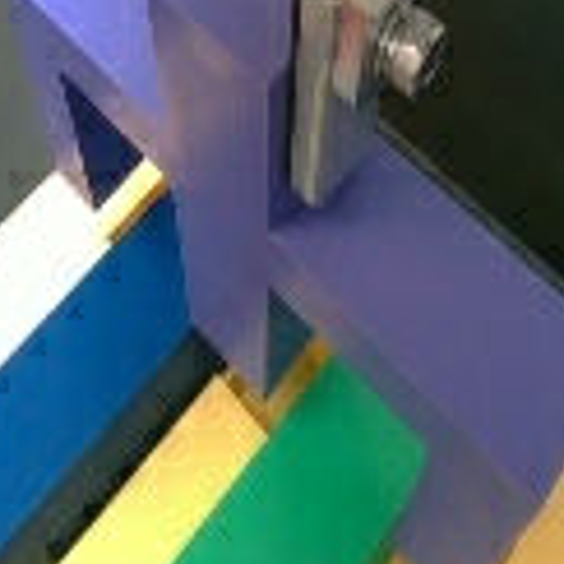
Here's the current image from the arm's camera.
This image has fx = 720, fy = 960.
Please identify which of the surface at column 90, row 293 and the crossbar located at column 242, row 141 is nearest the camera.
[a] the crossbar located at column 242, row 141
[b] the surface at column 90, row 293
a
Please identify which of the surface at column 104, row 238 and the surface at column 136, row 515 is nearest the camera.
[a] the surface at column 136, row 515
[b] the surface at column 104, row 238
a
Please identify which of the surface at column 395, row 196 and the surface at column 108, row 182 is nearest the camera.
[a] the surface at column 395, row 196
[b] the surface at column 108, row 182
a
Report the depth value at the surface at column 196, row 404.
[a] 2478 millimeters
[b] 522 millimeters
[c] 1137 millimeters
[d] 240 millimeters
d
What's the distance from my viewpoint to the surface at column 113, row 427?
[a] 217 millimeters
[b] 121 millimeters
a
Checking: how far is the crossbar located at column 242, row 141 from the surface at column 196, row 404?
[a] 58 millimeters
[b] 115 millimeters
b
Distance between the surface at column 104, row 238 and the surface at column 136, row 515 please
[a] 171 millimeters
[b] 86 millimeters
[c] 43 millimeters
b
